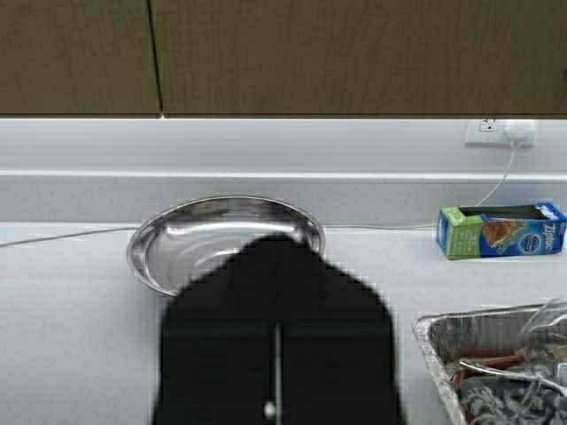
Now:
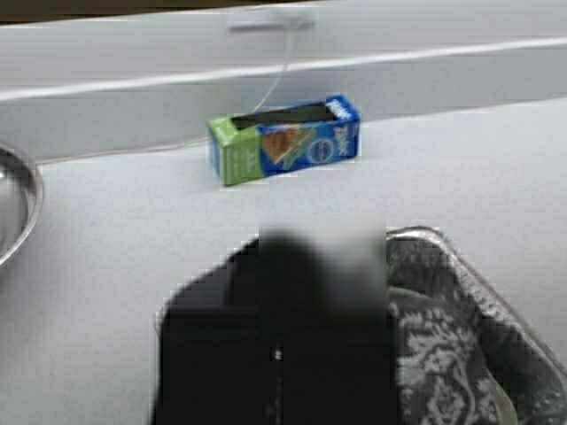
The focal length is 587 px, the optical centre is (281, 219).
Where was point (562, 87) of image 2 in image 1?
out of view
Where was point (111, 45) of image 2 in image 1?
[379, 148]
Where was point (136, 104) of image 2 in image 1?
[388, 192]
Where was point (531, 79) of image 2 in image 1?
out of view
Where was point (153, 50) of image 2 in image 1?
[408, 153]
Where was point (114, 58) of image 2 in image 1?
[379, 157]
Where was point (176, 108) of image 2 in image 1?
[416, 198]
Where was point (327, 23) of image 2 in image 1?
[543, 146]
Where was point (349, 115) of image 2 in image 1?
[556, 217]
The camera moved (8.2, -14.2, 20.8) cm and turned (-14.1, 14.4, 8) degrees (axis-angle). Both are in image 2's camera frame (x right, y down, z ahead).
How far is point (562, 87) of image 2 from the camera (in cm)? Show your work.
In image 1: out of view, so can't triangulate
Depth ≈ 84.1 cm
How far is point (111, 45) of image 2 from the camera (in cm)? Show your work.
In image 1: (379, 148)
Lens distortion: small
Corrected for the turn = (379, 148) rotated by (14.1, -14.4, -8) degrees = (210, -9)
Disparity in x = 210 − 111 = 99 px
Pixels from centre = 210 − 281 = -71 px
Depth = (focal length × move right − pixels from centre × move ahead) ÷ disparity = (587 × 8.2 − (-71) × 20.8) ÷ 99 = (4813.4 − (-1476.8)) ÷ 99 = 6290.2 ÷ 99 = 63.5 cm
